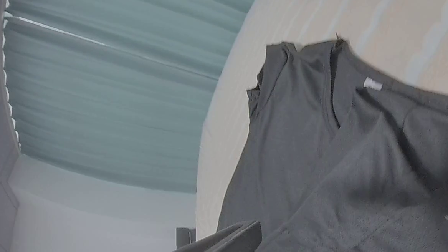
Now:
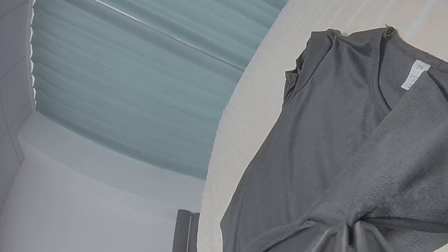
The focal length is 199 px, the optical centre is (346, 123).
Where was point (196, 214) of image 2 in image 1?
[193, 231]
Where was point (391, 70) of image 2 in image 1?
[344, 89]
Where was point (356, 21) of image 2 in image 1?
[309, 29]
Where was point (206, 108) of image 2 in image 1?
[187, 123]
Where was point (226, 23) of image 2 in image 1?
[194, 34]
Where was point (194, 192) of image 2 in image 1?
[189, 208]
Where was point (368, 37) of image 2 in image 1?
[318, 52]
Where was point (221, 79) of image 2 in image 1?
[198, 91]
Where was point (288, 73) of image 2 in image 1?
[250, 92]
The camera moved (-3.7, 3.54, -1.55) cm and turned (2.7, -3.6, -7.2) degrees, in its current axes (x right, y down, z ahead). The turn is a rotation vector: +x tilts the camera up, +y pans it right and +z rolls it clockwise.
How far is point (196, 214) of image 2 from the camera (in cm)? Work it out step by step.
In image 1: (193, 231)
Lens distortion: too large to triangulate
Estimated depth ≈ 180.4 cm
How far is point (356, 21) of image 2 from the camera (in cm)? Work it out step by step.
In image 1: (309, 29)
Lens distortion: too large to triangulate
Estimated depth ≈ 31.7 cm
